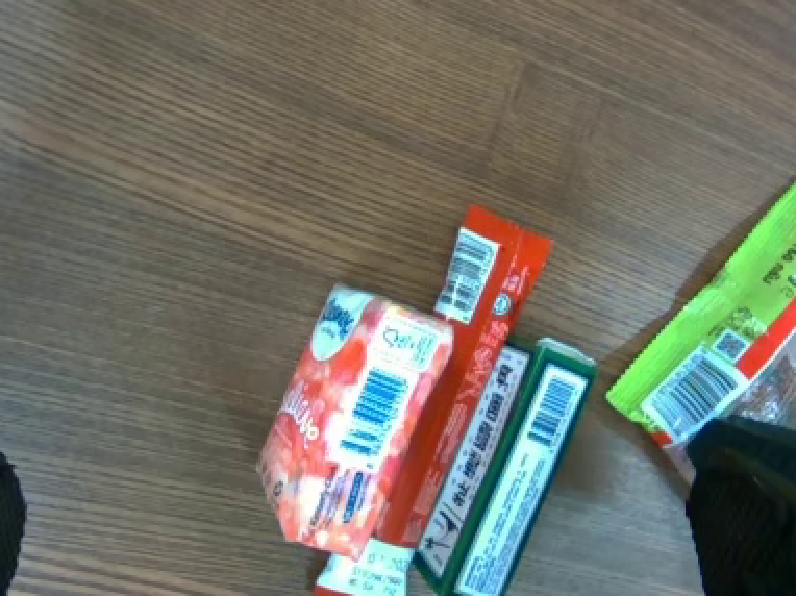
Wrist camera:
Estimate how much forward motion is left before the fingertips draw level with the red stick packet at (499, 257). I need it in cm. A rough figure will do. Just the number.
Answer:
15
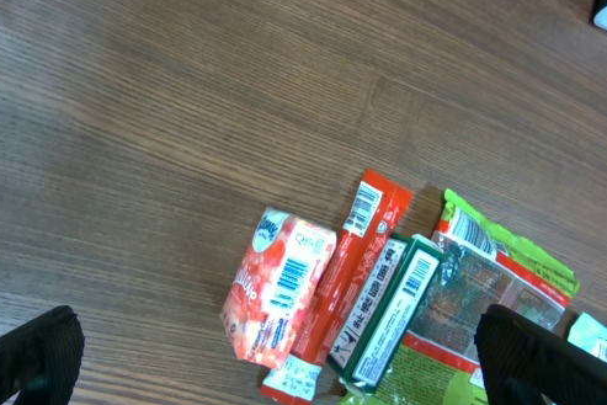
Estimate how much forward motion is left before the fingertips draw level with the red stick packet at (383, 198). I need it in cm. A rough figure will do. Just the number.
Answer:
15
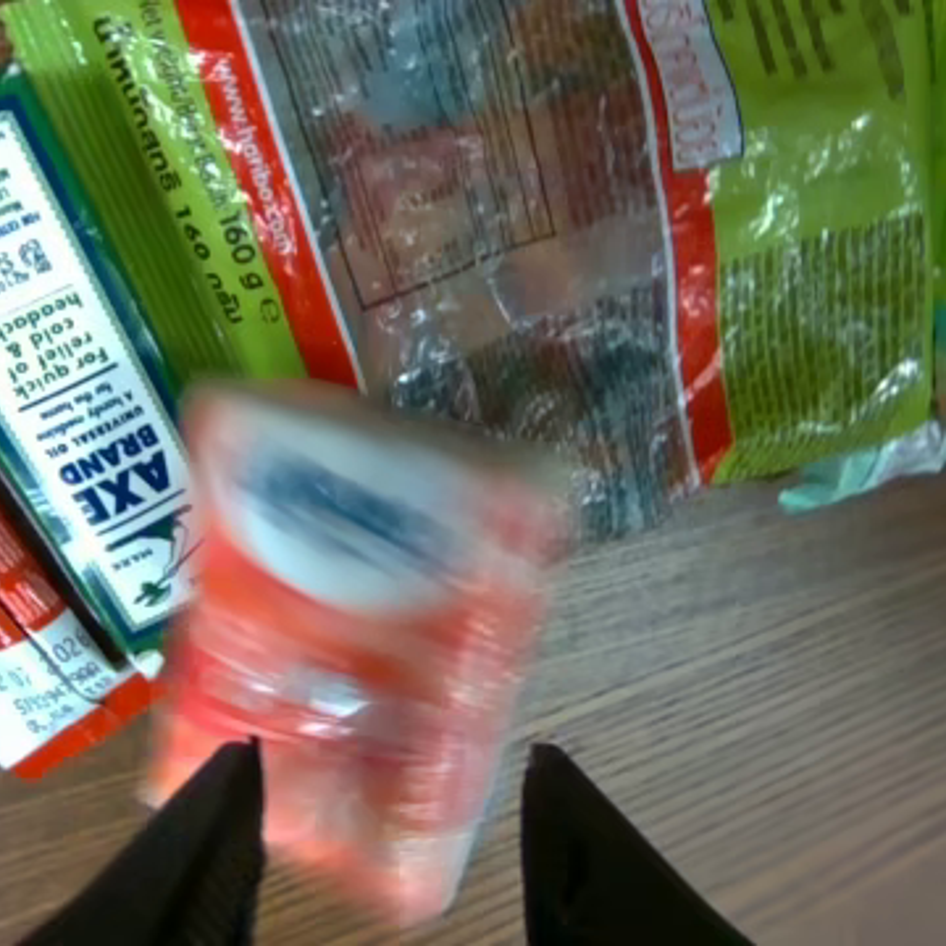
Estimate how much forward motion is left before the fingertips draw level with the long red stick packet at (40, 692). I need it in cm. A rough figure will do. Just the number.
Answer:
6
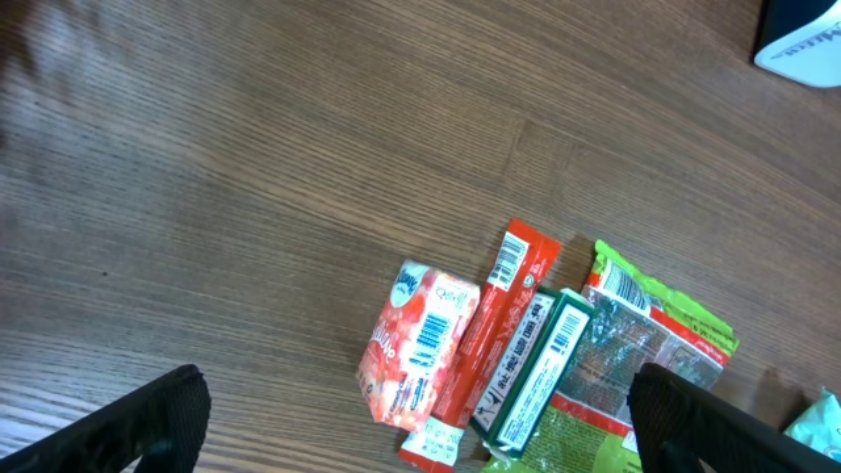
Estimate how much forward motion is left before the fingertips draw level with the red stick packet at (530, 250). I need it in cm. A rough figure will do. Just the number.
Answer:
15
